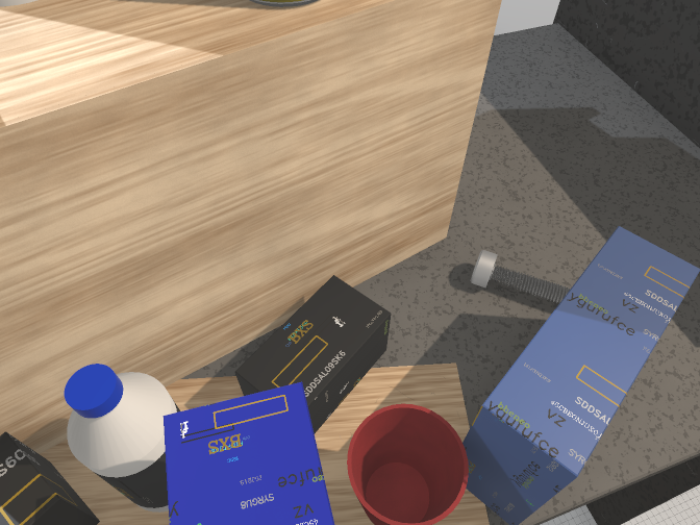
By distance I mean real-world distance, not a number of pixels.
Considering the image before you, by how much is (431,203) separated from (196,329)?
0.859 feet

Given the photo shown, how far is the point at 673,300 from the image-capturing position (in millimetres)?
385

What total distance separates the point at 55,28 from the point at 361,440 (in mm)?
337

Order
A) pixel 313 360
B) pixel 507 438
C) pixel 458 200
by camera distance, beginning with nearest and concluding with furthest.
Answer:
pixel 507 438
pixel 313 360
pixel 458 200

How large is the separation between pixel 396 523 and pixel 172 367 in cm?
25.1

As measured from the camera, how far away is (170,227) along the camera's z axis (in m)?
0.368

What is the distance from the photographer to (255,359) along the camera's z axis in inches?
17.40

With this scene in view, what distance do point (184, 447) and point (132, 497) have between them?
7.35 inches

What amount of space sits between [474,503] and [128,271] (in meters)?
0.332

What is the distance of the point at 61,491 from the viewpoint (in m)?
0.398

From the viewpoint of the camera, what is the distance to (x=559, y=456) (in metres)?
0.317

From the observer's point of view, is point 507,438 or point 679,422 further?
point 679,422

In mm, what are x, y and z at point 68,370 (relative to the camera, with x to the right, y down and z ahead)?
(-218, 83, 411)

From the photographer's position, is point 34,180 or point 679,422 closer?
point 34,180

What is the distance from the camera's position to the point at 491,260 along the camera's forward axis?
549mm

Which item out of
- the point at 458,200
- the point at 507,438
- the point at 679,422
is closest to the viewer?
the point at 507,438

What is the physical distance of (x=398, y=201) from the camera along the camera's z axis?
0.507m

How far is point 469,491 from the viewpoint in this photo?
0.446m

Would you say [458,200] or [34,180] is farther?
[458,200]

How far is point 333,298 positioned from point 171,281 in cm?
14.3

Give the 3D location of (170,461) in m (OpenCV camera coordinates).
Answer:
(-0.086, 0.095, 0.253)

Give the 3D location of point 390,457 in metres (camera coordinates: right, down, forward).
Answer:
(0.034, 0.166, 0.450)

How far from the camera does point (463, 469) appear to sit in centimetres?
36.8
